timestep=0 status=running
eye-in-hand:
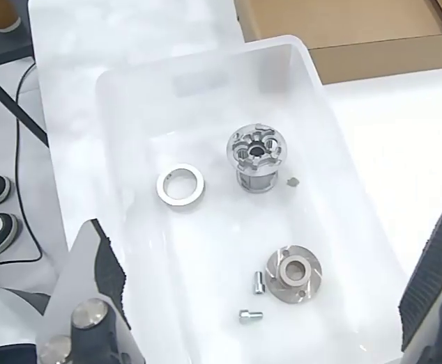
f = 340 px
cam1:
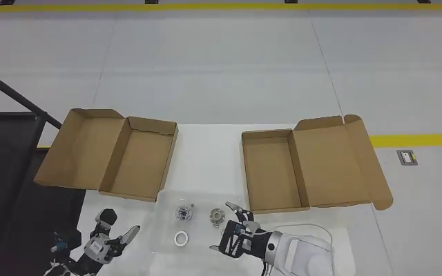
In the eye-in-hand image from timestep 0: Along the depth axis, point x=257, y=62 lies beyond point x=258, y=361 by two inches.
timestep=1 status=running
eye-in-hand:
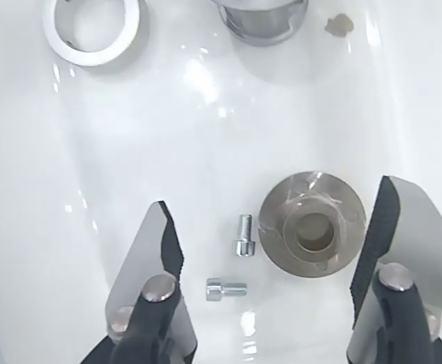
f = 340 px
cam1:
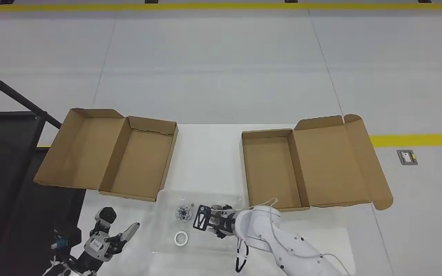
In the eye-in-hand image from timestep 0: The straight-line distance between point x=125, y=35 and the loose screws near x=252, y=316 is sixteen inches.
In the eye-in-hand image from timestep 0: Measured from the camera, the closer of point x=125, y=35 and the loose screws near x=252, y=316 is the loose screws near x=252, y=316.
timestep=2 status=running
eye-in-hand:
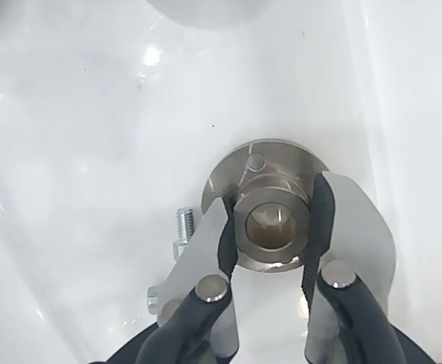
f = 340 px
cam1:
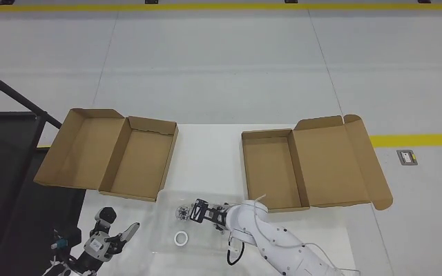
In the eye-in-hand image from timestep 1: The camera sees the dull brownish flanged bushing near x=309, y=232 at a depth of seven inches.
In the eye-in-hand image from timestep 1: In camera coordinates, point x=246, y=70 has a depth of seven inches.
